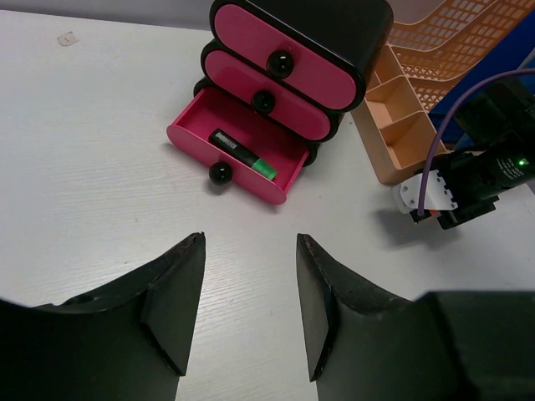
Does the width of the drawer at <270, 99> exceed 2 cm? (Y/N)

Y

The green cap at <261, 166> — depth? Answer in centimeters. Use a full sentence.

From the viewpoint of this photo, the green cap at <261, 166> is 44.5 cm away.

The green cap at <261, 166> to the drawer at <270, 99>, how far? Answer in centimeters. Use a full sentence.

Between the green cap at <261, 166> and the drawer at <270, 99>, the distance is 8.9 cm.

